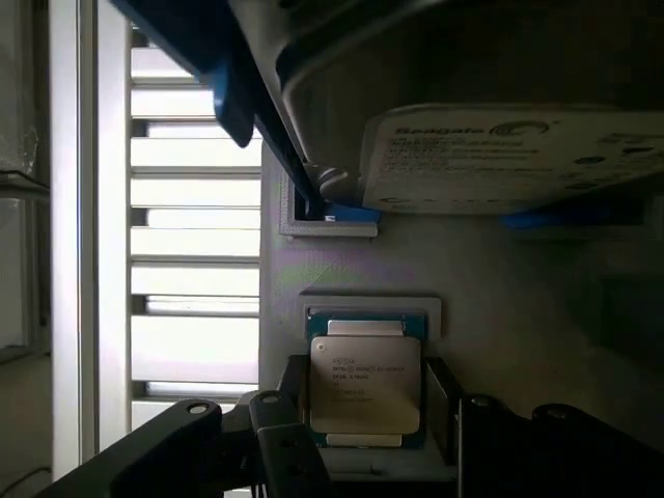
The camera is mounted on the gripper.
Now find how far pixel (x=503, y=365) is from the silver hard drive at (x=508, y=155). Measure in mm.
123 millimetres.

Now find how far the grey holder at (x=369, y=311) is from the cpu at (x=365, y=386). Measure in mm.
30 millimetres.

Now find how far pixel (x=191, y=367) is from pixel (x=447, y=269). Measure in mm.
122 millimetres.

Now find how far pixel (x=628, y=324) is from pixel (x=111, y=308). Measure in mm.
216 millimetres.

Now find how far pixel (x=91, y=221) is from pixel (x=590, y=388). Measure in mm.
232 millimetres.

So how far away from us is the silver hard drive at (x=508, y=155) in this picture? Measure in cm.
7.5 centimetres.

